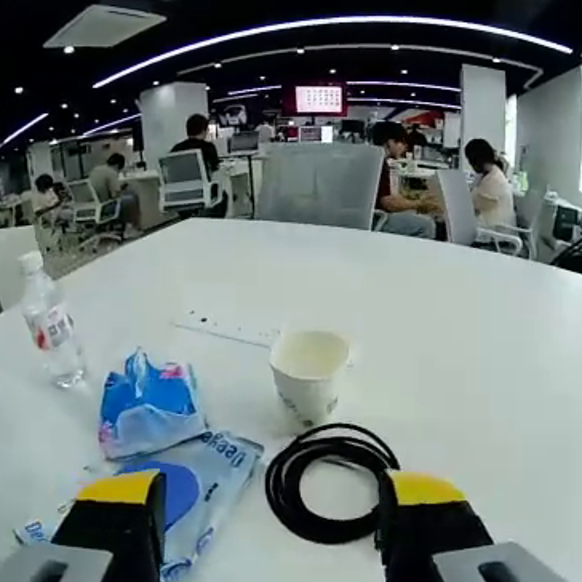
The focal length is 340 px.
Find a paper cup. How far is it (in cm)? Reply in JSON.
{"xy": [309, 362], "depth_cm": 31.2}
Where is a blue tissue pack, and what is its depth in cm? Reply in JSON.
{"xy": [138, 426], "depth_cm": 28.0}
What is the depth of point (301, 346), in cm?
31.7
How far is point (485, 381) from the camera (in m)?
0.360
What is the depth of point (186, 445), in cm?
30.0
